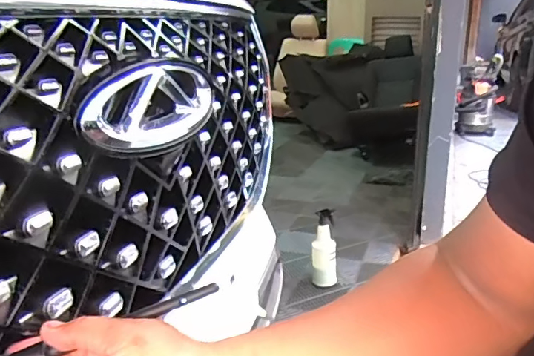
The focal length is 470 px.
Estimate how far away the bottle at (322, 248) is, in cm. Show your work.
Edge pixels: (322, 209), (325, 288)
Physical size ≈ 29.4 cm
Apparent size = √((325 − 322)² + (288 − 209)²) = 79 px
Depth = focal length × physical size / apparent size = 470 × 29.4 / 79 = 174.9 cm
